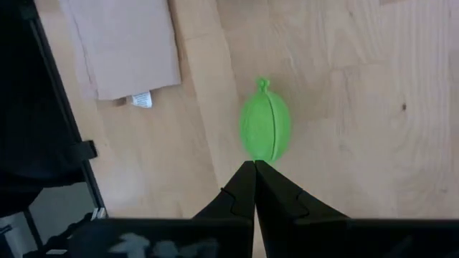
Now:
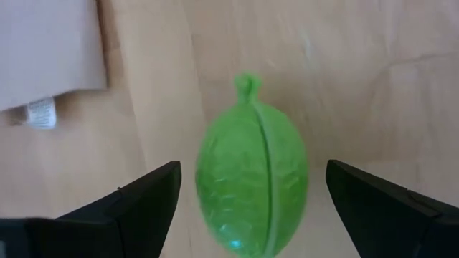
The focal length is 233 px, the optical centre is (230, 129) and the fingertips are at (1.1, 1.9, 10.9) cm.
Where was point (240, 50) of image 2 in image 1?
[257, 60]
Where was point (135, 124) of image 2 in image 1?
[197, 102]
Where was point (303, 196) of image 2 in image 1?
[289, 135]
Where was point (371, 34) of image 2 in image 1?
[321, 55]
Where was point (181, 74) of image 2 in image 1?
[224, 74]
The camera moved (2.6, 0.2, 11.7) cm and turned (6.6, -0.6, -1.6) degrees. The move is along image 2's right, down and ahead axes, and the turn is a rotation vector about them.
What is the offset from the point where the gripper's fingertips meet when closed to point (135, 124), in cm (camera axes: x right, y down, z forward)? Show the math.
In image 1: (197, 102)
Lens distortion: small
Corrected for the turn = (197, 102) rotated by (-6.6, 0.6, 1.6) degrees = (200, 128)
Disparity in x = 200 - 135 = 65 px
Pixels from centre = 200 - 230 = -30 px
Depth = (focal length * move right - pixels from centre * move ahead) / disparity = (233 * 2.6 - (-30) * 11.7) / 65 = (605.8 - (-351)) / 65 = 956.8 / 65 = 14.7 cm
Right of the camera = (x - centre x) * depth / focal length = (135 - 230) * 14.7 / 233 = -6.0 cm
Down from the camera = (y - centre y) * depth / focal length = (124 - 129) * 14.7 / 233 = -0.3 cm
Offset = (right, down, depth) - fingertips = (-6.0, -0.3, 14.7) - (1.1, 1.9, 10.9) = (-7.1, -2.2, 3.8) cm
Would the fingertips close on that exact spot? no
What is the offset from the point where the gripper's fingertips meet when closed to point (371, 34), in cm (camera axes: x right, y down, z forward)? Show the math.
In image 1: (321, 55)
Lens distortion: small
Corrected for the turn = (321, 55) rotated by (-6.6, 0.6, 1.6) degrees = (323, 86)
Disparity in y = 86 - 34 = 52 px
Pixels from centre = 86 - 129 = -43 px
Depth = (focal length * move down - pixels from centre * move ahead) / disparity = (233 * 0.2 - (-43) * 11.7) / 52 = (46.6 - (-503.1)) / 52 = 549.7 / 52 = 10.6 cm
Right of the camera = (x - centre x) * depth / focal length = (371 - 230) * 10.6 / 233 = 6.4 cm
Down from the camera = (y - centre y) * depth / focal length = (34 - 129) * 10.6 / 233 = -4.3 cm
Offset = (right, down, depth) - fingertips = (6.4, -4.3, 10.6) - (1.1, 1.9, 10.9) = (5.3, -6.2, -0.3) cm
Would the fingertips close on that exact spot? no
